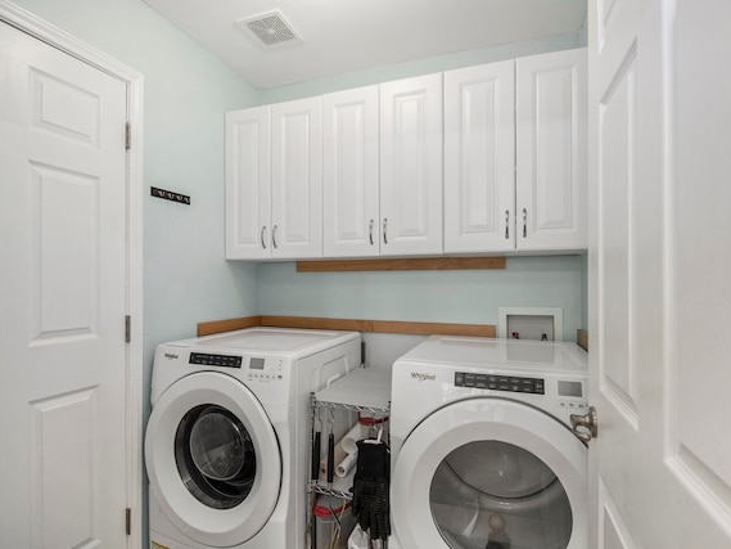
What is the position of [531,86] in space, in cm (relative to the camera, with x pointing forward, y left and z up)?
(157, -72, 81)

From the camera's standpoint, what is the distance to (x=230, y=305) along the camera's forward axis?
2264mm

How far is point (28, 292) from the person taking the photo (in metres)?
1.33

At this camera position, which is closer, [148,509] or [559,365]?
[559,365]

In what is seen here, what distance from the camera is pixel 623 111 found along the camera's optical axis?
680 mm

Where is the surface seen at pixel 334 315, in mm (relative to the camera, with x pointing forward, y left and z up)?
(2315, 190, -256)

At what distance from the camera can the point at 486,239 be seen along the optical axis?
5.46ft

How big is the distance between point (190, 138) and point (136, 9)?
22.2 inches

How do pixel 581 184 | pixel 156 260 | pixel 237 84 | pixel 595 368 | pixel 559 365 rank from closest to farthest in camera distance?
pixel 595 368 → pixel 559 365 → pixel 581 184 → pixel 156 260 → pixel 237 84

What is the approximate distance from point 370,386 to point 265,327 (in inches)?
41.9

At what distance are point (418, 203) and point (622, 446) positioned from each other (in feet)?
4.28

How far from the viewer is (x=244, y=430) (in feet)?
5.19

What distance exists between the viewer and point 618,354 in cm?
72

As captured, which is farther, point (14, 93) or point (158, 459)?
point (158, 459)

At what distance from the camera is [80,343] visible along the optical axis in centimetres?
147

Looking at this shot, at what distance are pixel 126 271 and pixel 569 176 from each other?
1.95 m

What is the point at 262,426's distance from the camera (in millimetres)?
1414

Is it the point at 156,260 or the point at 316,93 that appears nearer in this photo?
the point at 156,260

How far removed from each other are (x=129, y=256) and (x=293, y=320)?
1.03m

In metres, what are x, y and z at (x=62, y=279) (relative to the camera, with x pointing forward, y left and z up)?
(1.42, 1.14, -0.02)

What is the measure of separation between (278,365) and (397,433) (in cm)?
52

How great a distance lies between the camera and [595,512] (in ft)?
2.81

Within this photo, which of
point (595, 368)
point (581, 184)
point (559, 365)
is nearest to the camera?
point (595, 368)
